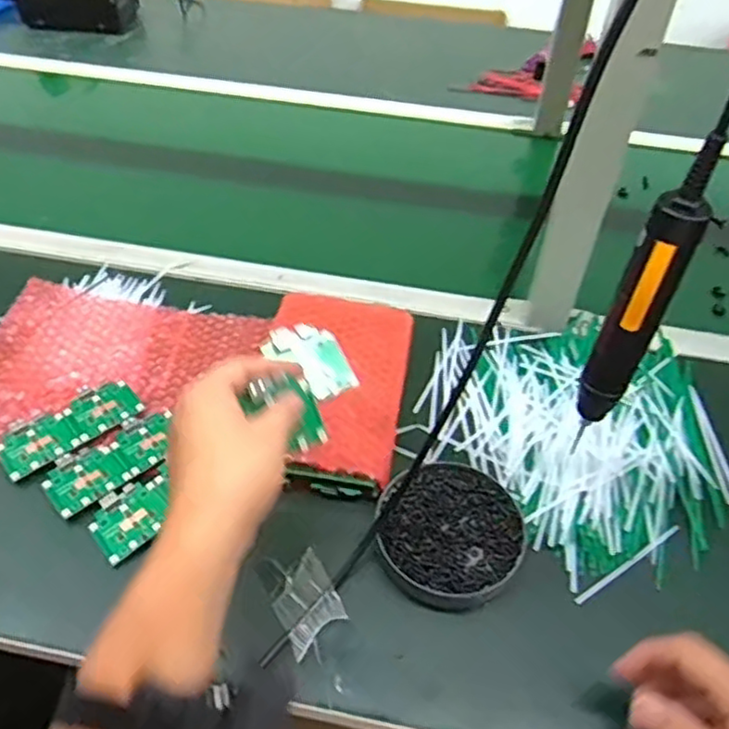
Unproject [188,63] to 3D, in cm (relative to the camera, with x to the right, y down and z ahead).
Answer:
(-34.7, -59.4, 132.7)

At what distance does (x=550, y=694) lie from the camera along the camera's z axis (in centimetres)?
46.2

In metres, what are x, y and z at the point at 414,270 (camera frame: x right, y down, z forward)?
(0.074, -0.140, 1.004)

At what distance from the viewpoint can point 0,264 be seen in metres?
0.763

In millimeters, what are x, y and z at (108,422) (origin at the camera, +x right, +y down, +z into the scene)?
(-224, 51, 594)

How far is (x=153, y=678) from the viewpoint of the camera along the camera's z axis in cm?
32.9

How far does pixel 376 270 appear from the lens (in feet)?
3.365

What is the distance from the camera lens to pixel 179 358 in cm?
65.9

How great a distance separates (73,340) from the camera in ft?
2.152

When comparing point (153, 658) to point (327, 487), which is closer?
point (153, 658)

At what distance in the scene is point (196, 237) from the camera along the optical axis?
106.8cm

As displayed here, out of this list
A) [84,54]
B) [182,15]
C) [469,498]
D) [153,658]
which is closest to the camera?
[153,658]

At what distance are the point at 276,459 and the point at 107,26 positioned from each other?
3.783 ft

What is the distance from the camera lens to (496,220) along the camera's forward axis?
0.896 m

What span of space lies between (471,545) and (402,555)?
56 millimetres

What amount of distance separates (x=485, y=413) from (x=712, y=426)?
0.215 m

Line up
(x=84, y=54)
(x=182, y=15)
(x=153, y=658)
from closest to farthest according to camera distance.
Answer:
(x=153, y=658), (x=84, y=54), (x=182, y=15)

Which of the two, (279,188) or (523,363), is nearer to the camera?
(523,363)

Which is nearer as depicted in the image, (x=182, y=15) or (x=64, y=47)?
(x=64, y=47)

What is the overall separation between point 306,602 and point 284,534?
2.35 inches

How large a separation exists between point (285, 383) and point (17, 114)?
4.051 feet

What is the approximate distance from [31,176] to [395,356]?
703 mm

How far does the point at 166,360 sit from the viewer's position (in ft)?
2.150
